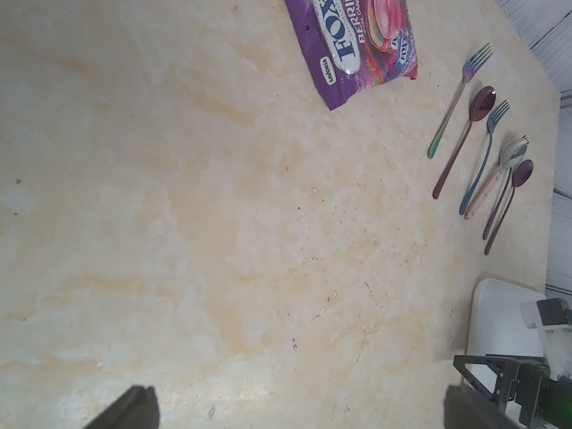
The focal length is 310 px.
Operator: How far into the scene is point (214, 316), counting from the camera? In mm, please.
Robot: 243
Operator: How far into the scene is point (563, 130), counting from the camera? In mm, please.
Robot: 742
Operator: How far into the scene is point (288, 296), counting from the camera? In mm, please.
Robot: 281
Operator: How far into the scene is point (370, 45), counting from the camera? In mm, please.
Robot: 294
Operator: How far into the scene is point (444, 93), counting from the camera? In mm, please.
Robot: 431
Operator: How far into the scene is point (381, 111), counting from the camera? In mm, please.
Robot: 354
